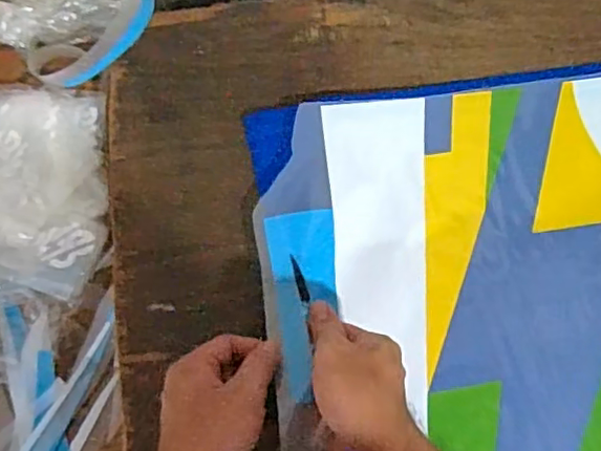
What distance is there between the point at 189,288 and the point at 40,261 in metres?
0.132

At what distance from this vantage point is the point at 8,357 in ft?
1.698

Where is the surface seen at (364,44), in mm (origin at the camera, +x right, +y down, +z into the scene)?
(60, -169, 590)

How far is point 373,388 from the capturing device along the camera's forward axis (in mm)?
376

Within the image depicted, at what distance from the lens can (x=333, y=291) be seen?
19.97 inches

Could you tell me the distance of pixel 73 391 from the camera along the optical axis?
1.678ft

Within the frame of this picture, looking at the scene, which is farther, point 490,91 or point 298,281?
point 490,91

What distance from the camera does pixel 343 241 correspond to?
1.710 feet

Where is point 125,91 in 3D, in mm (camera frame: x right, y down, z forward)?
(-157, -120, 574)

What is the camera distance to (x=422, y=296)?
51.4cm

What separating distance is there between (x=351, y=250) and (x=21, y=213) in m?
0.281

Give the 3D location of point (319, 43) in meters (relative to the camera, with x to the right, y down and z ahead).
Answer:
(0.018, -0.170, 0.590)

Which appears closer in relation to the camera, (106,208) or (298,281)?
(298,281)

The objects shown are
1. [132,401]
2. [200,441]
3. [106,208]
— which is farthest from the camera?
[106,208]

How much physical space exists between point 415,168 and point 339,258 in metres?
0.108

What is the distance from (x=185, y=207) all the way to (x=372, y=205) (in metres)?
0.158

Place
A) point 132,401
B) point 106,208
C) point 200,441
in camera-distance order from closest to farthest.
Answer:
point 200,441 < point 132,401 < point 106,208

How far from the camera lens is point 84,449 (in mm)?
504

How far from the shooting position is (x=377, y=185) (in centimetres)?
54.2

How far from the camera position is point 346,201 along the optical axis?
20.98 inches

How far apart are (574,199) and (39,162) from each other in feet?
1.545

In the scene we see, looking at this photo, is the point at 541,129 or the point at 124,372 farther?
the point at 541,129

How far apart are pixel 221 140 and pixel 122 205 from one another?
0.333 feet
